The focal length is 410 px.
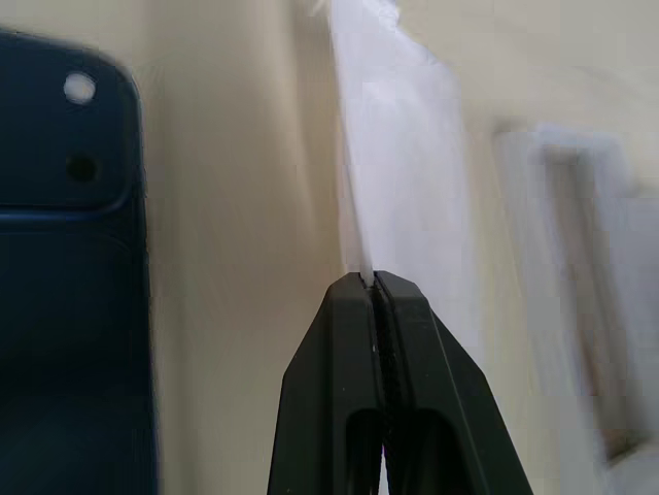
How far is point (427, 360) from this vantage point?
6.4 centimetres

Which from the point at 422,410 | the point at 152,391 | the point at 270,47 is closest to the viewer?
the point at 422,410

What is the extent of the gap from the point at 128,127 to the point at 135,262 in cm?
3.6

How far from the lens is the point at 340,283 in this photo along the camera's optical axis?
0.09 meters

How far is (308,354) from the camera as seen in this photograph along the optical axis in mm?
67

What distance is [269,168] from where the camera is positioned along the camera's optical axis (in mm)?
130

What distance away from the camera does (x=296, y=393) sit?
61mm

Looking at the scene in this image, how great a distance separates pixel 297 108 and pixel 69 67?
6.7cm

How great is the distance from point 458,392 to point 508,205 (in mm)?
145

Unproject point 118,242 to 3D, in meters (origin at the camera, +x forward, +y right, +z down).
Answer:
(0.101, -0.053, -0.002)

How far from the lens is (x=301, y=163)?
0.449ft

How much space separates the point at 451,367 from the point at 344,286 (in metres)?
0.03

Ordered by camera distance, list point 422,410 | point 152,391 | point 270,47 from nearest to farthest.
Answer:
point 422,410
point 152,391
point 270,47

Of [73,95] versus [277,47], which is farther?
[277,47]

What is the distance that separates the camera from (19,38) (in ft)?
0.32

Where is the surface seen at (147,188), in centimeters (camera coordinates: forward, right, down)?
(10.9, -4.9, -1.6)

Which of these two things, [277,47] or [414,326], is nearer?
[414,326]

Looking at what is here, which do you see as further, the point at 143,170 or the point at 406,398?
the point at 143,170

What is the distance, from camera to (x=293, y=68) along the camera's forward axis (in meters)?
0.14

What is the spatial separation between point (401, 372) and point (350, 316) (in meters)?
0.01

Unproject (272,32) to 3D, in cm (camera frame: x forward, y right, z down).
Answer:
(14.1, -2.0, -7.6)

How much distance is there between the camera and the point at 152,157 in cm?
11.1

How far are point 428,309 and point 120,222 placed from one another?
7.8 cm
